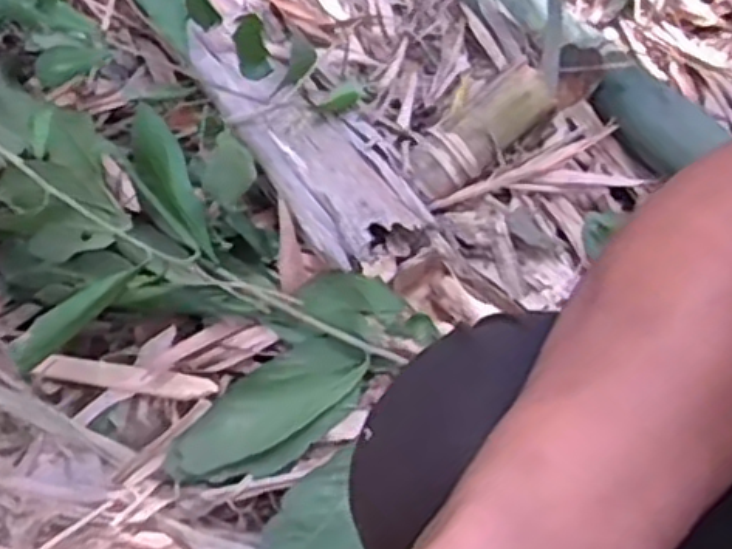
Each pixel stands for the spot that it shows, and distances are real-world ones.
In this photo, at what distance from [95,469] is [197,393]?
0.333 ft

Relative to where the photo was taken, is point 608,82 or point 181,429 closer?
point 181,429

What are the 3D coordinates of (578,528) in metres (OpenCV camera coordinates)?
(0.061, 0.072, 0.275)

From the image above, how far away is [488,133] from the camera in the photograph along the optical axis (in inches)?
35.11

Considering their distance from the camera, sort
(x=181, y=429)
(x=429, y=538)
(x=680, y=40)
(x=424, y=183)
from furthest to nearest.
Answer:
(x=680, y=40)
(x=424, y=183)
(x=181, y=429)
(x=429, y=538)

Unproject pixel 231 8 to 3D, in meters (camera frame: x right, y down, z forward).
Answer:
(-0.151, -0.299, 0.996)

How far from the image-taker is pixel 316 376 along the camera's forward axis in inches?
30.69

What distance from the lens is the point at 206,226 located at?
79.3 centimetres

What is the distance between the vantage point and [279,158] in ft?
2.72

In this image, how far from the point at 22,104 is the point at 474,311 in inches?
21.61

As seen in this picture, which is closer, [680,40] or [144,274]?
[144,274]

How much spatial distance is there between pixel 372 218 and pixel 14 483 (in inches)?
14.20

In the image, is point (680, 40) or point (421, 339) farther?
point (680, 40)

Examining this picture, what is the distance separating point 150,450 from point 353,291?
0.21 meters

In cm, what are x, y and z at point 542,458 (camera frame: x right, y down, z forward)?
(5.2, 5.4, 28.3)

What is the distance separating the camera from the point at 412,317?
2.542 ft

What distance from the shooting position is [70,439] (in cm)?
75.7

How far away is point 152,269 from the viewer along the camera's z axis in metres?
0.75

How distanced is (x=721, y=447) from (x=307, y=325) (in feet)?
1.64

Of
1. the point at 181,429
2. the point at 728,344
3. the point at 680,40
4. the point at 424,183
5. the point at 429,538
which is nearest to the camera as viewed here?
the point at 429,538

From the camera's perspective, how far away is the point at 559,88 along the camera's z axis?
94.6 cm

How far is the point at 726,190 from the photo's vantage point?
350mm

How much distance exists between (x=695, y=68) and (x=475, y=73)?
0.802ft
